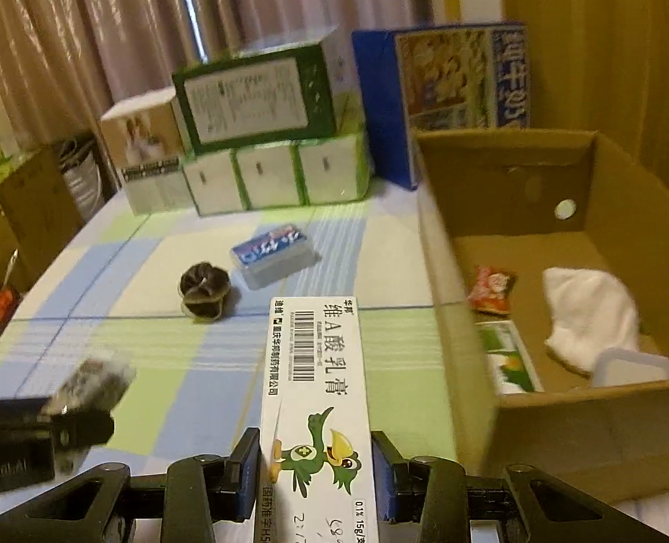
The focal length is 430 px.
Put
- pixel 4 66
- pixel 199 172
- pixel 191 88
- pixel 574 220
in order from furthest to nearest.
pixel 4 66 → pixel 199 172 → pixel 191 88 → pixel 574 220

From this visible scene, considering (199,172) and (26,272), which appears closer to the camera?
(199,172)

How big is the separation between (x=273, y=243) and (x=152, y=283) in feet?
0.563

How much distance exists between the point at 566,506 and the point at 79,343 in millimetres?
512

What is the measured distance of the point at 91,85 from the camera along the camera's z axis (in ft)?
4.708

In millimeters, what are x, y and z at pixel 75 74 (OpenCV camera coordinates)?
(-1027, -852, 1414)

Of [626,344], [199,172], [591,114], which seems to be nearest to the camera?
[626,344]

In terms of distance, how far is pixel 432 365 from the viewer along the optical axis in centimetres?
35.3

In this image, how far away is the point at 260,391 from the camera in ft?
1.165

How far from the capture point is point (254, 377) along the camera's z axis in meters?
0.370

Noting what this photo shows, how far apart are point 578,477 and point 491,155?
33.6 cm

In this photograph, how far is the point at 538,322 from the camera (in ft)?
1.215

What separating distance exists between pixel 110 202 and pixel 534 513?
870mm

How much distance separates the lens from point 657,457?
0.181 m

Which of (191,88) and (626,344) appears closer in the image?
(626,344)

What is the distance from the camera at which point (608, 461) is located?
18.1 centimetres

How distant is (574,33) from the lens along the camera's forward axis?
0.606m

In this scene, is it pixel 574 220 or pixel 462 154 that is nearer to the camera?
pixel 462 154

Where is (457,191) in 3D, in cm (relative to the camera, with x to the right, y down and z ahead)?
(13.4, -9.0, 46.1)

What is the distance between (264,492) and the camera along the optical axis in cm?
11.3

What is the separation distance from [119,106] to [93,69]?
1.124m

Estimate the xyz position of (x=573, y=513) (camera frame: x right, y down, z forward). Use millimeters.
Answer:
(48, 45, 66)

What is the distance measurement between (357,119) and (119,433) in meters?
0.515
